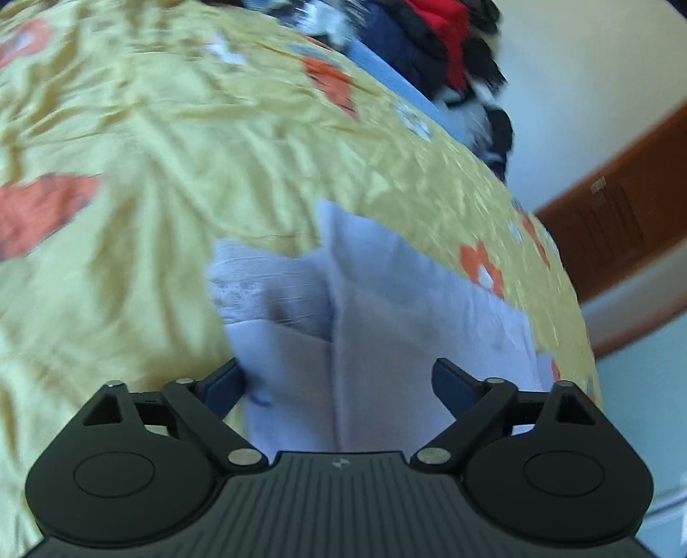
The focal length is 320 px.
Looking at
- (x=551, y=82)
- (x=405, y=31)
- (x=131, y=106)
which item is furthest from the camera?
(x=551, y=82)

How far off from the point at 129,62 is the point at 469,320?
38.1 centimetres

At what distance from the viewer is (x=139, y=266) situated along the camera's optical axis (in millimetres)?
134

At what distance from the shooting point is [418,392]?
0.638 ft

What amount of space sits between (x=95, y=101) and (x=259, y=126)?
0.440ft

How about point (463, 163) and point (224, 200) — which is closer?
point (224, 200)

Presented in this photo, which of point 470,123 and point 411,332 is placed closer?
point 411,332

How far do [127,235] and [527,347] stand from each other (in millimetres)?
403

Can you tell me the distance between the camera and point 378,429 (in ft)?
0.527

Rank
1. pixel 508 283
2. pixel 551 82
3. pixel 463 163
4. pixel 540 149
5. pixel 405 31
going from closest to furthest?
1. pixel 508 283
2. pixel 463 163
3. pixel 405 31
4. pixel 551 82
5. pixel 540 149

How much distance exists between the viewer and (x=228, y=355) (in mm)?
147

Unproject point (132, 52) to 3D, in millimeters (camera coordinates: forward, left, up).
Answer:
(171, 173, 194)

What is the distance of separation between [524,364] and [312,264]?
279mm

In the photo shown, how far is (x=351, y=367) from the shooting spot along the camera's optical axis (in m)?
0.165

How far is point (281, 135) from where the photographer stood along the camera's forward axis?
24.1 centimetres

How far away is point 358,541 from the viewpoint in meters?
0.039

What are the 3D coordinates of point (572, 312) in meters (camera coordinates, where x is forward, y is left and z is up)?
(0.633, -0.566, -0.067)

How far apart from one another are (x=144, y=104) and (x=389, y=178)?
246 millimetres

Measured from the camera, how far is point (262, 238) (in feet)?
0.614

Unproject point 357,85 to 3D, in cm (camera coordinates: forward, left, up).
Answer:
(41.7, -2.6, 30.1)

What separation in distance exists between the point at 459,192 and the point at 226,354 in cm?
42.5

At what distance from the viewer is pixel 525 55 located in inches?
52.49

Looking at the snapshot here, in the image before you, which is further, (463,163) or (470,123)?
(470,123)
